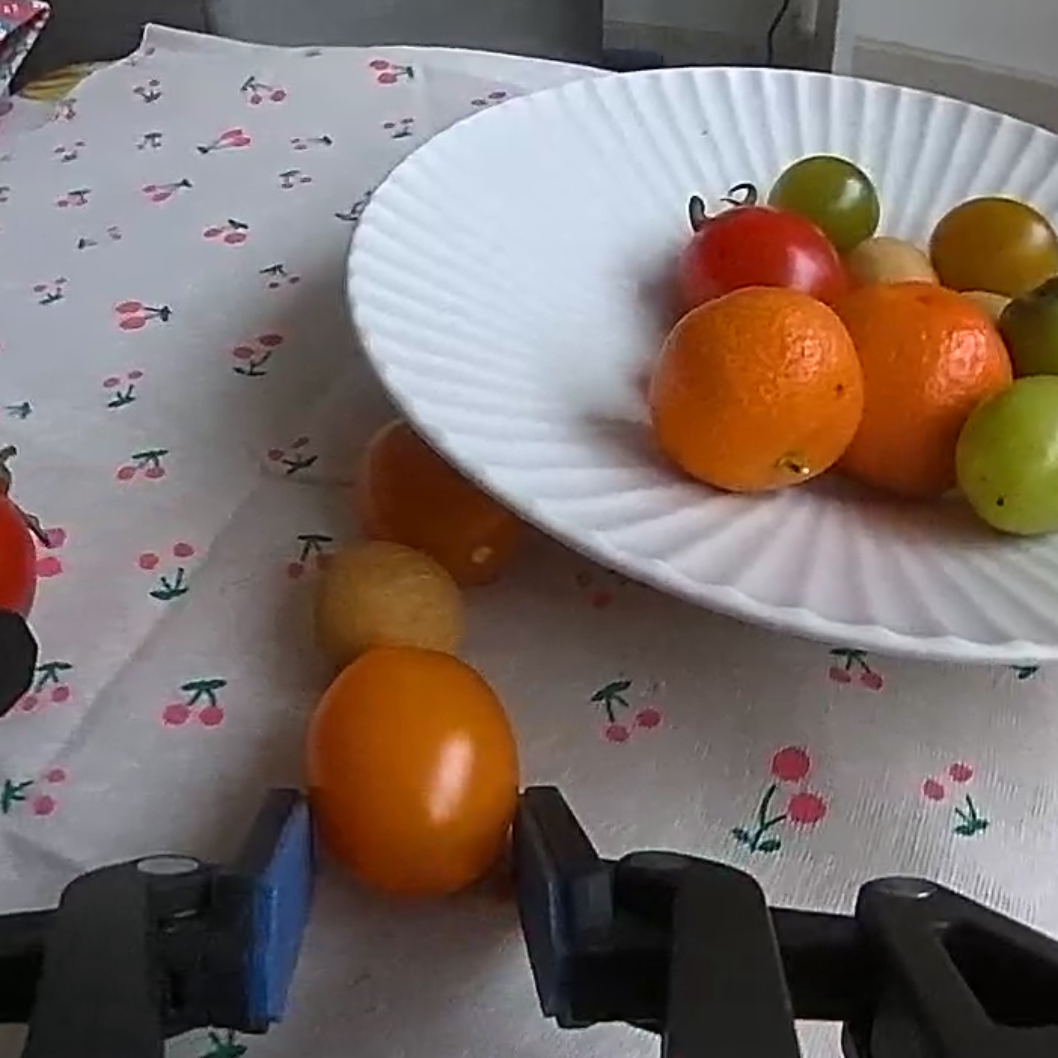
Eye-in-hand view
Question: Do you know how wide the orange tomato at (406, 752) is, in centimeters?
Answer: roughly 2.9 cm

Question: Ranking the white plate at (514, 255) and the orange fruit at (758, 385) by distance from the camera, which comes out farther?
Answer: The farther one is the white plate.

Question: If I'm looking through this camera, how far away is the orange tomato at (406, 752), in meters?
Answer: 0.146 m, roughly.

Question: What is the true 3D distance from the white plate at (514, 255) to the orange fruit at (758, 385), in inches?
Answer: Approximately 3.3 in.

